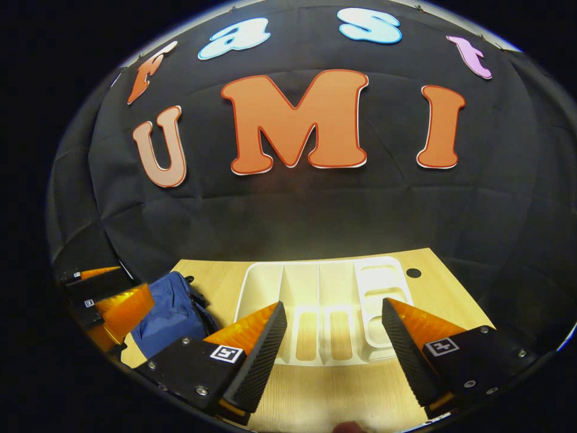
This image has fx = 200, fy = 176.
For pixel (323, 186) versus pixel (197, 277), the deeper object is pixel (197, 277).
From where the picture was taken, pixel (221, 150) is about 48 cm away.
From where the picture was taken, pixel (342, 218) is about 58 cm away.
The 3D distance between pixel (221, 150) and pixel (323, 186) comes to 30 cm.
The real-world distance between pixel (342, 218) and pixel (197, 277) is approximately 61 cm.
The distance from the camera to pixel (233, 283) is 63 cm.
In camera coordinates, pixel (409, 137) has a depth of 39 cm.
